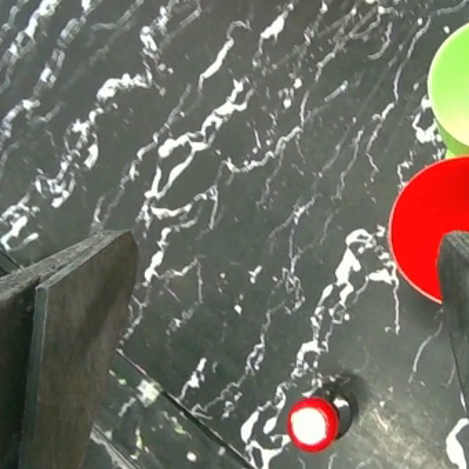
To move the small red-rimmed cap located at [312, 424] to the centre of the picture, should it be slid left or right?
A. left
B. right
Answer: A
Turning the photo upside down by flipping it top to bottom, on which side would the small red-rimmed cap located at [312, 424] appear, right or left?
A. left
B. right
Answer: B
